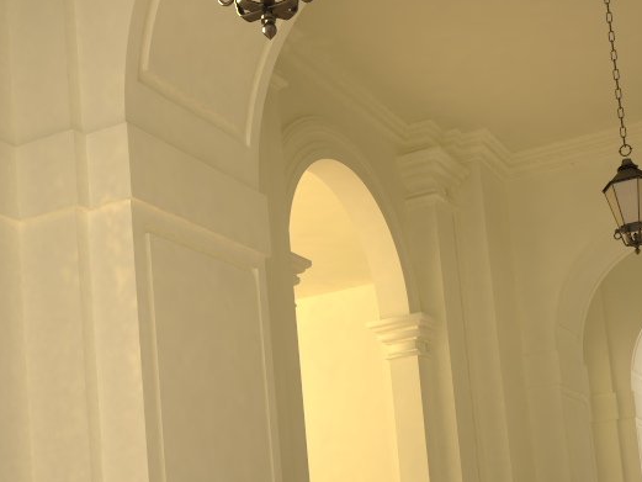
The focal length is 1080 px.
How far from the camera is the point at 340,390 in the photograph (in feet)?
65.1

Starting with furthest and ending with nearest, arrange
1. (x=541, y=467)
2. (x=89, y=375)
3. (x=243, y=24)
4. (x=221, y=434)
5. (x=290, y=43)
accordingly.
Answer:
(x=541, y=467) → (x=290, y=43) → (x=243, y=24) → (x=221, y=434) → (x=89, y=375)

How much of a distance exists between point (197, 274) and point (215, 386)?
67cm

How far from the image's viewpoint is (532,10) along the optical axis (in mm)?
10763

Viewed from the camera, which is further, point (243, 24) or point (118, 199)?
point (243, 24)

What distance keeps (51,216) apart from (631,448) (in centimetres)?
1311

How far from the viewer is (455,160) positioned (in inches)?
516

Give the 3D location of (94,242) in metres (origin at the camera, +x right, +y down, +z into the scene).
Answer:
(-1.25, 0.02, 6.18)

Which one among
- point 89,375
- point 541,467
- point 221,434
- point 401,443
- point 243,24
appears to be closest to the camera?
point 89,375

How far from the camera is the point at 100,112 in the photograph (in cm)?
635

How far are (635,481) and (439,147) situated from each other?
24.4 feet

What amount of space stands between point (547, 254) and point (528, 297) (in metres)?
0.60

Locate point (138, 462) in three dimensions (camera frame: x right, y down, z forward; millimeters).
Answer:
(-975, 1174, 5705)

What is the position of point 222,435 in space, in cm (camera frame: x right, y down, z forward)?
(-59, 115, 637)

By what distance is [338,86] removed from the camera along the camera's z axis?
38.6ft

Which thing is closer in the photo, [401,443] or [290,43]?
[290,43]

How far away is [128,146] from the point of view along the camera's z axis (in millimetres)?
6166

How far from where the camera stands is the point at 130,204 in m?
6.11

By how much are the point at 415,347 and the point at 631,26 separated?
3990mm

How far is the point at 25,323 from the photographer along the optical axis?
6.16 metres

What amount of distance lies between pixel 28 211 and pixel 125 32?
1.13 metres

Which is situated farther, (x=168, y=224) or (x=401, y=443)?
(x=401, y=443)

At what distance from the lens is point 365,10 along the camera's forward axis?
10.6 m
